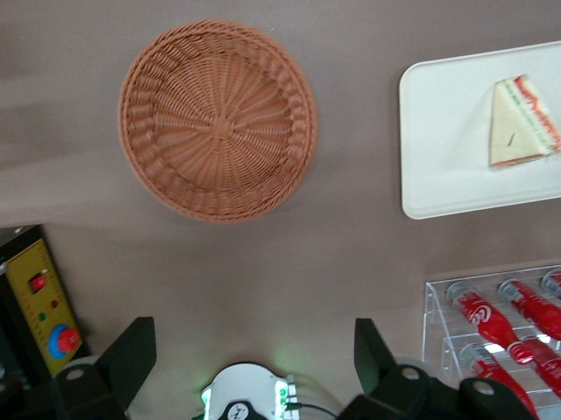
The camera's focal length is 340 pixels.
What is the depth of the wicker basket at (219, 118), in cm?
49.1
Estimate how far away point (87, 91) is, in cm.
52.7
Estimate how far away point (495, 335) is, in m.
0.56
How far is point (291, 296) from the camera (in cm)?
67.5
